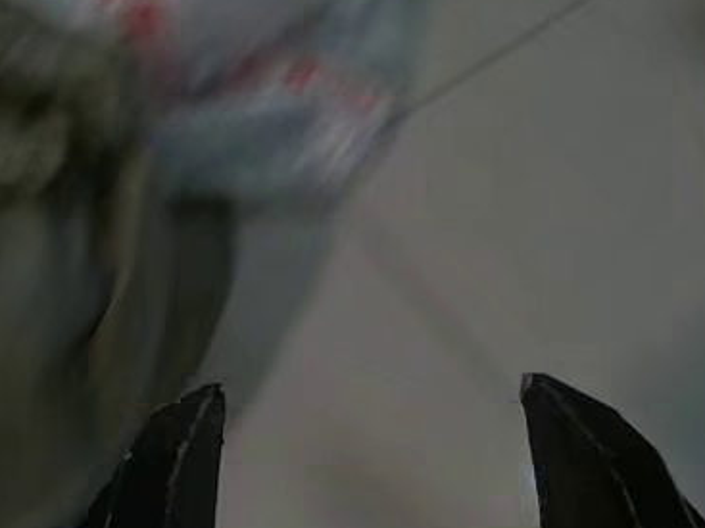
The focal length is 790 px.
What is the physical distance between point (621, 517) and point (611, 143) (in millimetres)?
900

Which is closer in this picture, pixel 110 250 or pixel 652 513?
pixel 652 513

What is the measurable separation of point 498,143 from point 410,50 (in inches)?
5.83

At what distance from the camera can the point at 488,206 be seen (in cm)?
90.2

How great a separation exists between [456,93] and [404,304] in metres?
0.276

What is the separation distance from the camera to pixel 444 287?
867mm

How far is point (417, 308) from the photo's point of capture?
33.83 inches

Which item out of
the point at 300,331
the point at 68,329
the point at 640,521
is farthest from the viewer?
the point at 300,331

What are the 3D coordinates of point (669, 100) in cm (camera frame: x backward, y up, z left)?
(-94.6, 18.9, -36.8)

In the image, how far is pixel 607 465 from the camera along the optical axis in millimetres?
87

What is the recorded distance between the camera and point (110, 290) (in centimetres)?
57.1

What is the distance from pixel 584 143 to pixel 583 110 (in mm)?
43

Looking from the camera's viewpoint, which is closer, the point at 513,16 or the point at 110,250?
the point at 110,250

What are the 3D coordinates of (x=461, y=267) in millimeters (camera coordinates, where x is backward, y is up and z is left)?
(-874, -5, -120)

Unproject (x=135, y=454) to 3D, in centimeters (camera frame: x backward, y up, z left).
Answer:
(-8.9, -2.2, 2.5)

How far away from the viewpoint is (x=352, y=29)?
2.898 ft

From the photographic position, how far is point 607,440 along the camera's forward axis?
91 millimetres

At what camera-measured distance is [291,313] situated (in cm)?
86.7

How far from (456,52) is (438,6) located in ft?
0.235

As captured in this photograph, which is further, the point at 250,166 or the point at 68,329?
the point at 250,166

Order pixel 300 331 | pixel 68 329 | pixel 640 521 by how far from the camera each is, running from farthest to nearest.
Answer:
pixel 300 331, pixel 68 329, pixel 640 521

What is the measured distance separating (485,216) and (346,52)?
0.778ft

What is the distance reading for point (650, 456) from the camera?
89 mm
